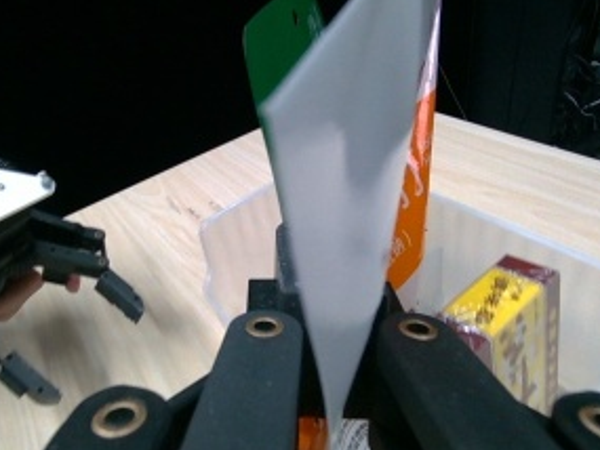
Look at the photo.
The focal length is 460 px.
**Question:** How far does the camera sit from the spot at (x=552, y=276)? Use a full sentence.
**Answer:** The spot at (x=552, y=276) lies at roughly 8 inches from the camera.

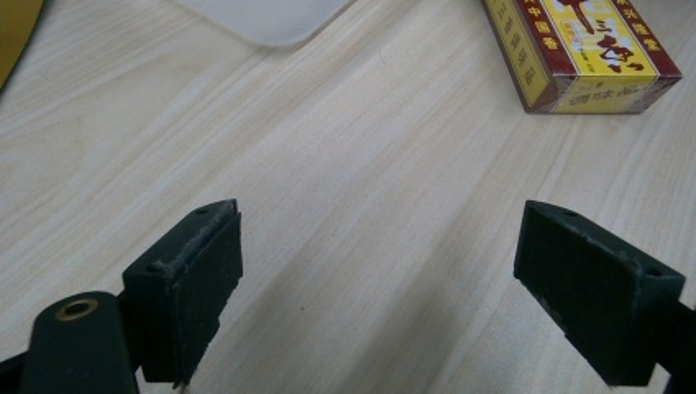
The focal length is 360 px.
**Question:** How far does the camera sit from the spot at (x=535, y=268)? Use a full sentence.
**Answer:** The spot at (x=535, y=268) lies at roughly 3 inches from the camera.

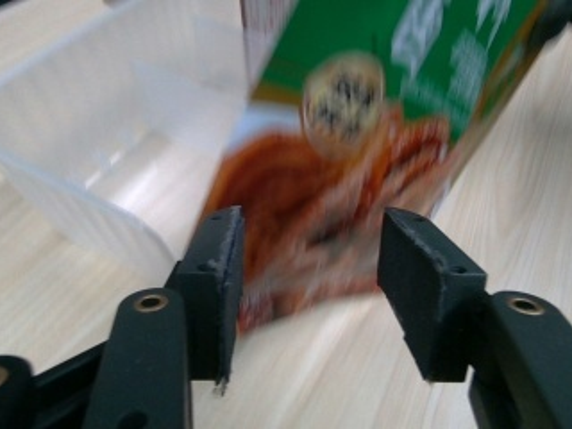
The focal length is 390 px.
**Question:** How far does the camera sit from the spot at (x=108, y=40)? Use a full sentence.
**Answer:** The spot at (x=108, y=40) lies at roughly 10 inches from the camera.

